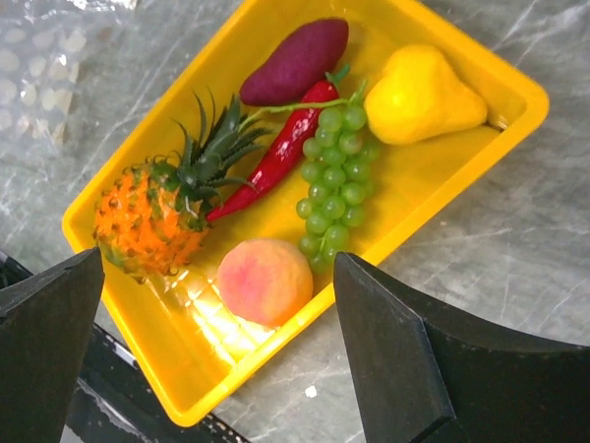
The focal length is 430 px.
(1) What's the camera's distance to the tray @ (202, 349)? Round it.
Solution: Approx. 42 cm.
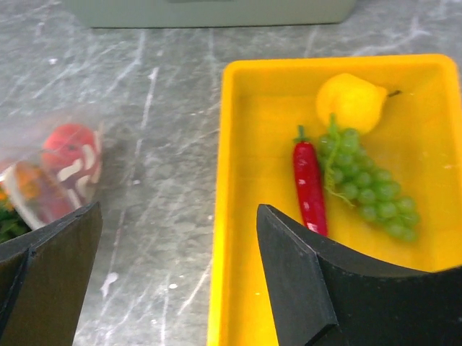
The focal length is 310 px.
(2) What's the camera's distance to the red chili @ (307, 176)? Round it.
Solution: Approx. 36 cm.
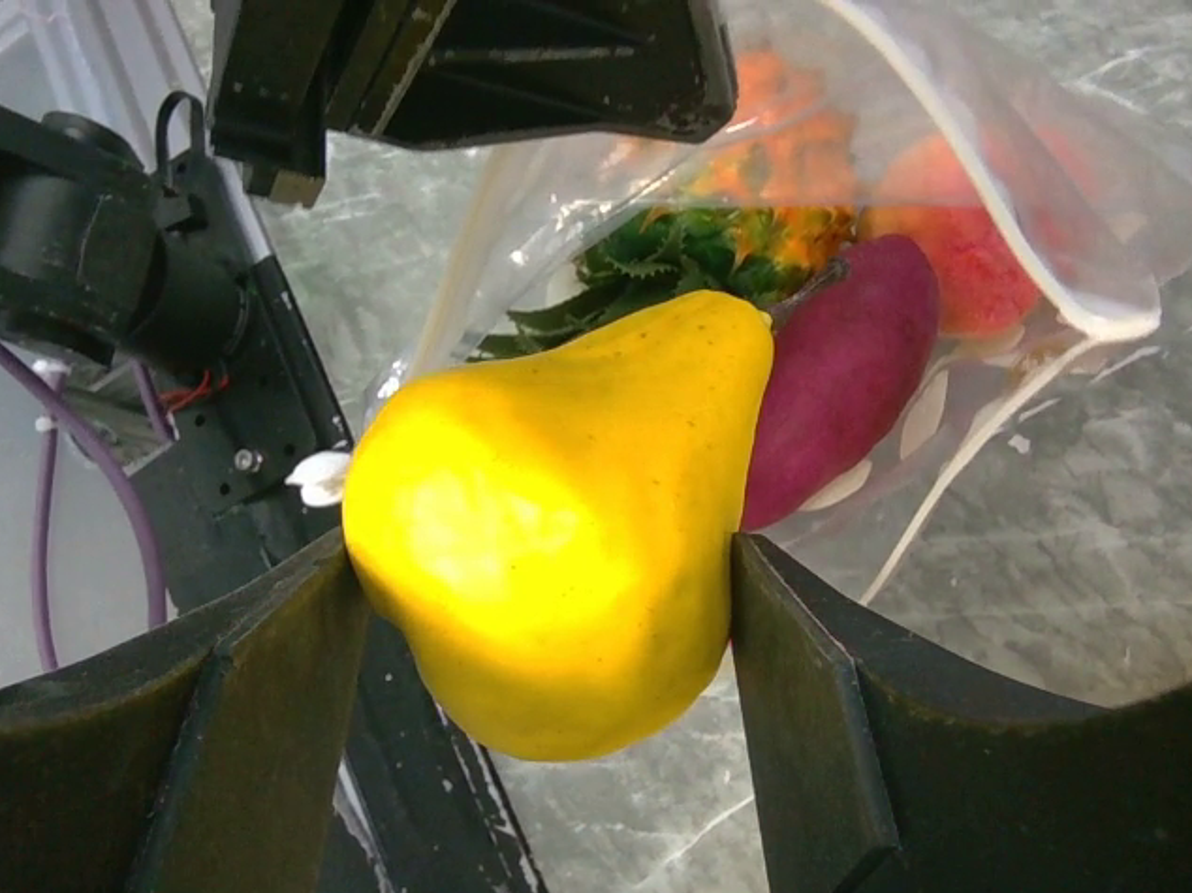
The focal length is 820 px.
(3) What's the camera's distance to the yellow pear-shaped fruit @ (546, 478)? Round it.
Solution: Approx. 12 cm.
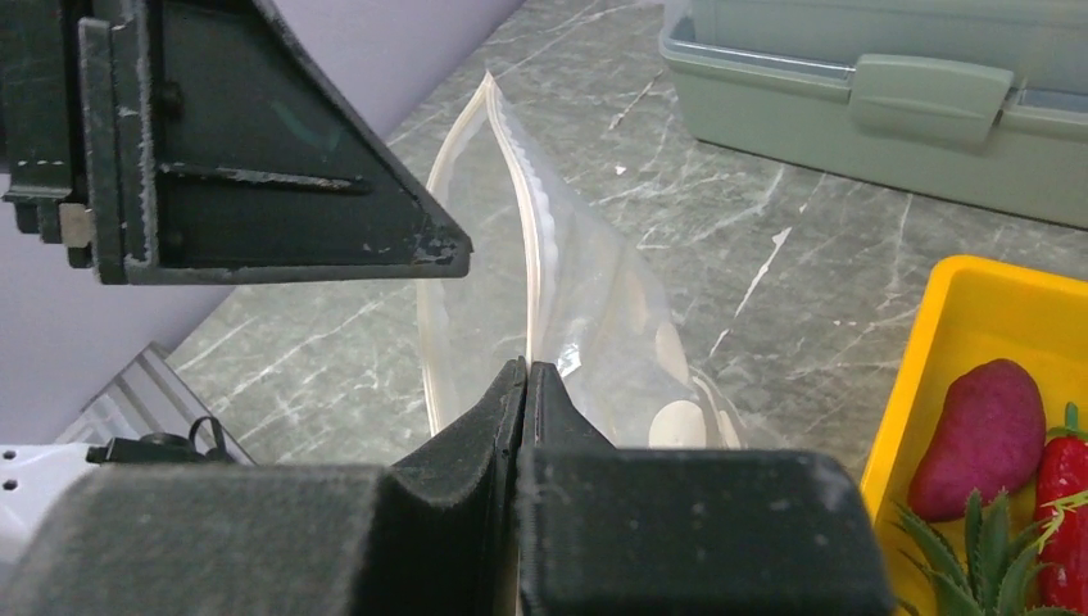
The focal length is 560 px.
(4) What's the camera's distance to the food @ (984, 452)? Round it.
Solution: Approx. 31 cm.
